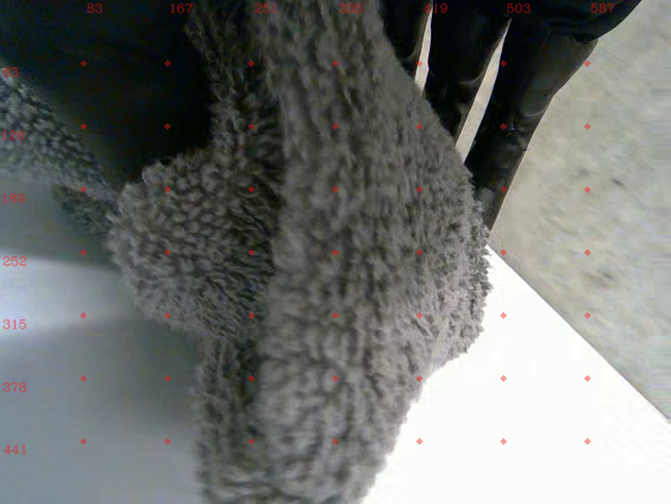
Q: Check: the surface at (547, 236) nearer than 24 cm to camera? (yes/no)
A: no
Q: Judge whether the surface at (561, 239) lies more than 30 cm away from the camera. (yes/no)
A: yes
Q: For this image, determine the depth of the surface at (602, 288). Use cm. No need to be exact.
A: 52 cm
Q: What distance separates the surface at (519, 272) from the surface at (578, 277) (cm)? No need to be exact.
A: 7 cm
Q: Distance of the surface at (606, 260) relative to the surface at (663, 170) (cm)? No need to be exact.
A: 12 cm
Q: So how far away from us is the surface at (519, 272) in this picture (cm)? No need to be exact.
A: 58 cm
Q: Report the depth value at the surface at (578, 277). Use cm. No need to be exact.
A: 54 cm
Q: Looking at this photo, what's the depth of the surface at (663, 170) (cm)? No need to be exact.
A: 49 cm
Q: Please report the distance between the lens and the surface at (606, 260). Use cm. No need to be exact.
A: 52 cm
